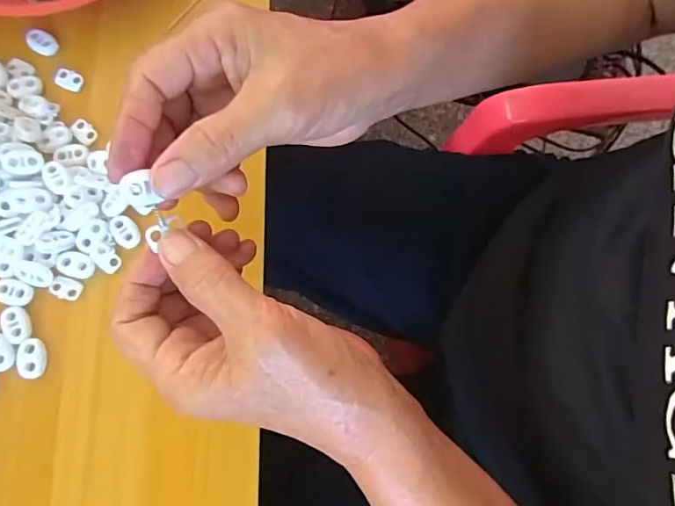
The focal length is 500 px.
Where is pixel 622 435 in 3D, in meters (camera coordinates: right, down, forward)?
(0.125, 0.080, 0.229)

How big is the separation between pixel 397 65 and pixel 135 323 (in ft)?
0.544

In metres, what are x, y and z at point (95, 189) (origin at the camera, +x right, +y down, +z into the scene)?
(-0.152, -0.040, 0.306)

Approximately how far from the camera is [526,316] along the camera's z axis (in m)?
0.357

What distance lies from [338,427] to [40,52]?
0.319 meters

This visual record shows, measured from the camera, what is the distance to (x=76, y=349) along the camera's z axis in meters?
0.291

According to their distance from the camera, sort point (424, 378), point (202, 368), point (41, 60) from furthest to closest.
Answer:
point (424, 378), point (41, 60), point (202, 368)

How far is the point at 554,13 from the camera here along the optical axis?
0.960ft

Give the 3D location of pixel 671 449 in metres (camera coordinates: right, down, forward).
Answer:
(0.118, 0.070, 0.186)

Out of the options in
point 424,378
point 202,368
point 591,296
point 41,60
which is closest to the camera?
point 202,368

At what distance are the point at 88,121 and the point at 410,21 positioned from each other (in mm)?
219

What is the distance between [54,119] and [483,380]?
1.159 ft

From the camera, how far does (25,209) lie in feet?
0.958

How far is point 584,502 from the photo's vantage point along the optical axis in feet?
0.909

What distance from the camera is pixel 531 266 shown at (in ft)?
1.200

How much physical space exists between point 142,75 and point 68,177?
0.436 ft

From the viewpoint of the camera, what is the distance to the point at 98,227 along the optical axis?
0.990ft

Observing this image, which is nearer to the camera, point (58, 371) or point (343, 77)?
point (343, 77)

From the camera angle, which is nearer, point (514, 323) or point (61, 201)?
point (61, 201)

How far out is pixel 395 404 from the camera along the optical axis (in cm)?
21.5

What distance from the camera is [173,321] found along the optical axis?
23.1cm

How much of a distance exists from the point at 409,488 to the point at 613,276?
146 millimetres

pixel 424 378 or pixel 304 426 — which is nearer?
pixel 304 426
